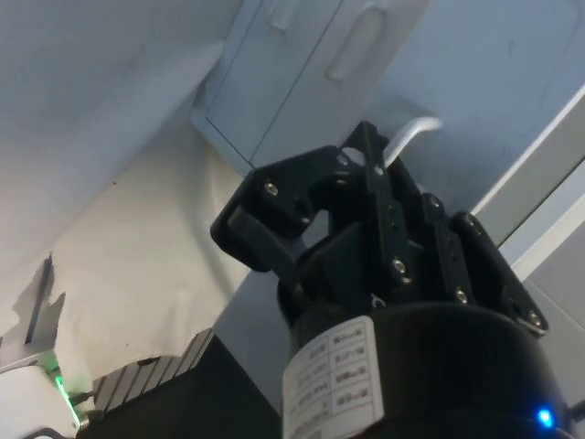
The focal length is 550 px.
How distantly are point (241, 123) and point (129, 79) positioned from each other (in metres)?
0.118

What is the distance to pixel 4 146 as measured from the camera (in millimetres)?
469

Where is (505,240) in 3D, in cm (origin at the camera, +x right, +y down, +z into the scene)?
(15.4, 0.8, 40.9)

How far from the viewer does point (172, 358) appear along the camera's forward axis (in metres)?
1.099

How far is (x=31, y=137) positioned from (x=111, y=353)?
1.652ft

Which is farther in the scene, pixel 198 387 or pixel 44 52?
pixel 198 387

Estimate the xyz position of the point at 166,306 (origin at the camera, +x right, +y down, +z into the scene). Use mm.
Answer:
(-207, 125, 902)

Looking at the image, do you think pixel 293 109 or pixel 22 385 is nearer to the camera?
pixel 293 109

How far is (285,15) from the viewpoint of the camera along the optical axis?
506mm

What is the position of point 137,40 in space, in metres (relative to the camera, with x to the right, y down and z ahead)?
(-0.134, -0.162, 0.480)

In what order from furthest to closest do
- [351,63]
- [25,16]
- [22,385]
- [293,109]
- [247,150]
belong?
1. [22,385]
2. [247,150]
3. [293,109]
4. [351,63]
5. [25,16]

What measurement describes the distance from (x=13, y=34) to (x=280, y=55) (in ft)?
0.731

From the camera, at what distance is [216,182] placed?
72.8 cm

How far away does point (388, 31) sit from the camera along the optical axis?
44.4 cm

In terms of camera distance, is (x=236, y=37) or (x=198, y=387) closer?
(x=236, y=37)

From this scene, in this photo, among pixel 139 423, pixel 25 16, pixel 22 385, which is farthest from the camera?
pixel 139 423

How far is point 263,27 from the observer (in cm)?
52.5

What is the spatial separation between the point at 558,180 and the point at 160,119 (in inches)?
14.05

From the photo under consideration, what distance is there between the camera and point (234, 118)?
0.573 m

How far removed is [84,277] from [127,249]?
0.061 meters

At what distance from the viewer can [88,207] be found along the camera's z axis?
0.576m

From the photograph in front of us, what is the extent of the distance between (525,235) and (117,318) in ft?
2.019

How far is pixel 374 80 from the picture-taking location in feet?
1.513
